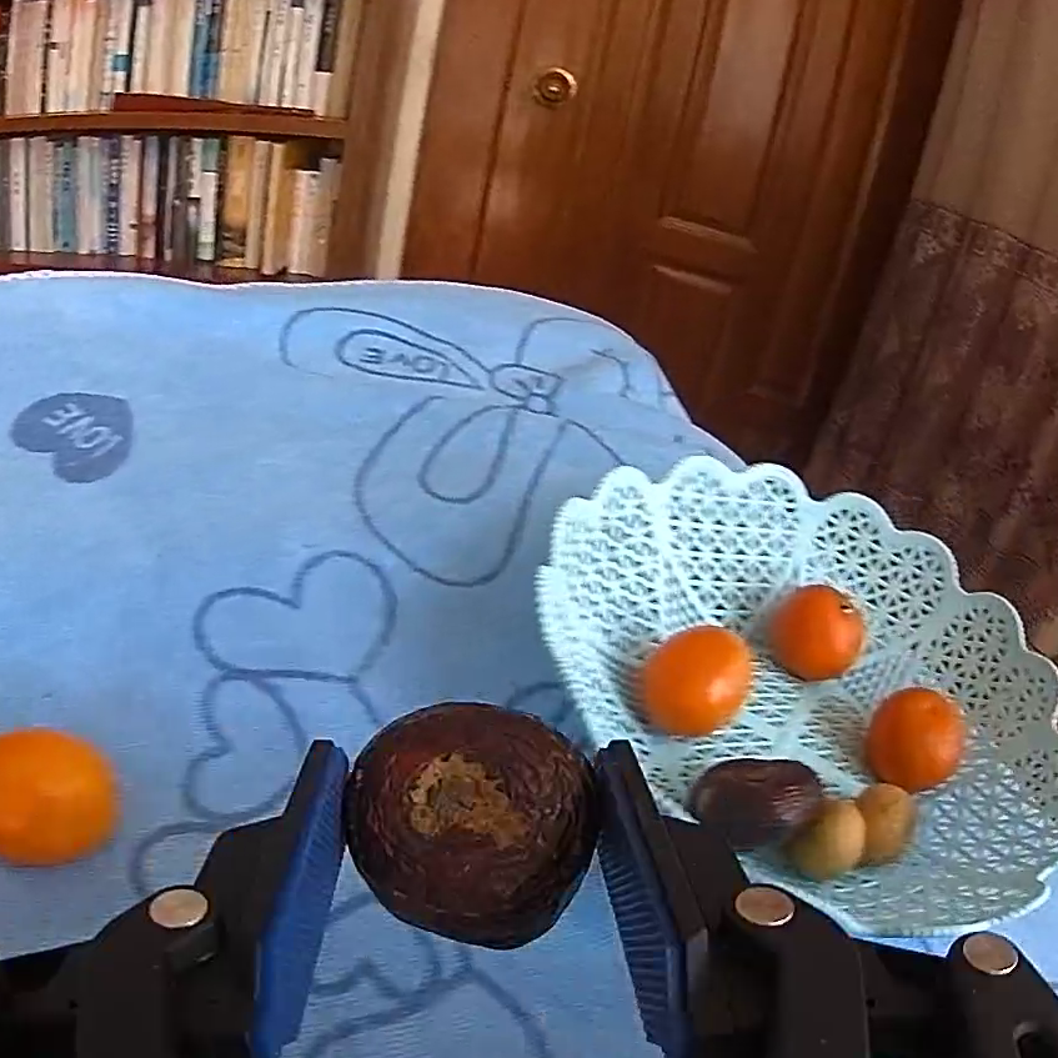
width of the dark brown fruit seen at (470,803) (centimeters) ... 4
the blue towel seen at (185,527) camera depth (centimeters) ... 29
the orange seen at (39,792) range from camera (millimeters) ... 164
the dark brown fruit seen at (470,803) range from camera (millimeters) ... 109
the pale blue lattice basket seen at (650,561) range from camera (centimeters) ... 30
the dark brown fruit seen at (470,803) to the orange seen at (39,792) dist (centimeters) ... 12
